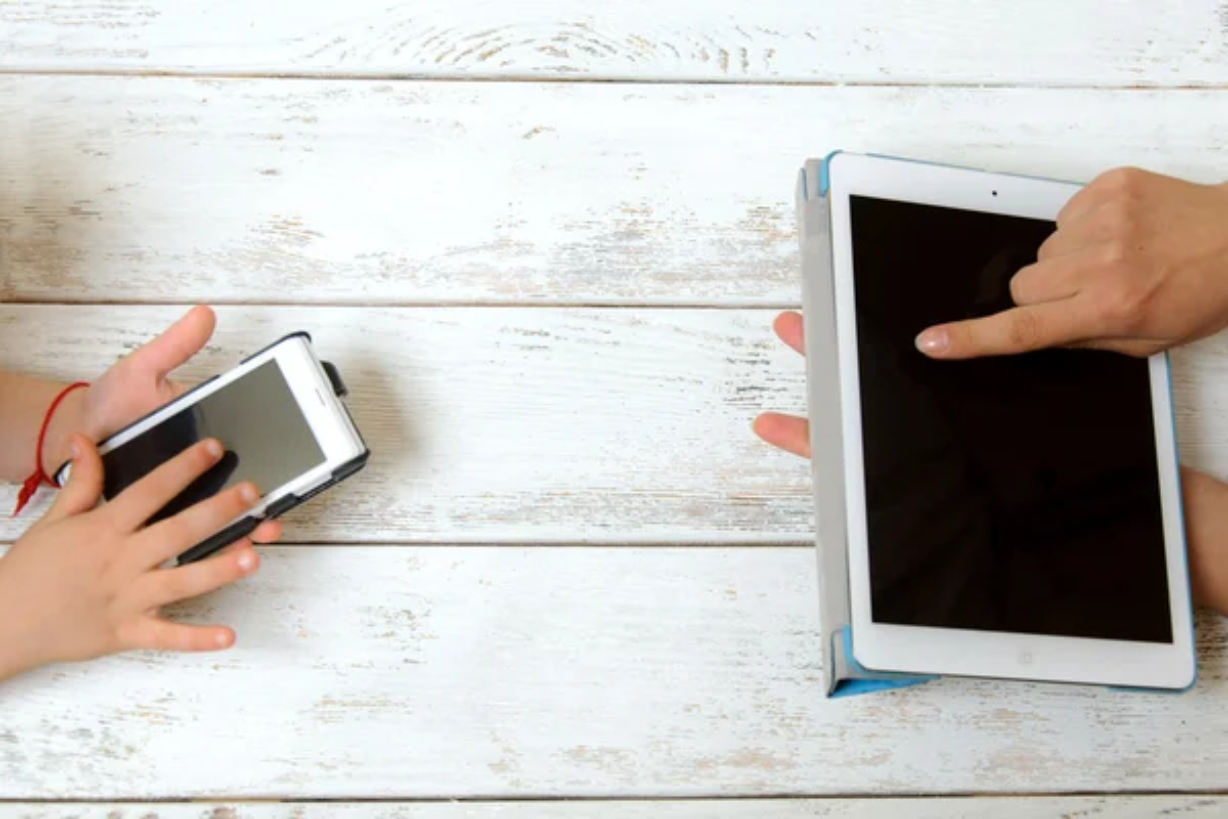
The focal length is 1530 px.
What's the camera depth reading for the smartphone?
A: 137 cm B: 19 cm C: 71 cm D: 36 cm
-> C
Distance from the spot at pixel (x=68, y=600) to the blue tablet case at (x=834, y=447)?
A: 10 cm B: 35 cm C: 67 cm D: 18 cm
-> B
How far is the blue tablet case at (x=834, y=447) from me, looking through this camera?
A: 33 cm B: 16 cm C: 68 cm D: 8 cm
-> C
How far apart, point to point, are the tablet at (x=995, y=453) and the red string bracelet at (x=39, y=469)?
A: 44 cm B: 30 cm C: 65 cm
-> A
Let me know the depth of the spot at pixel (x=5, y=490).
A: 40 cm B: 73 cm
-> B
Camera-to-tablet at (x=995, y=453) range?
A: 169 cm B: 108 cm C: 69 cm
-> C
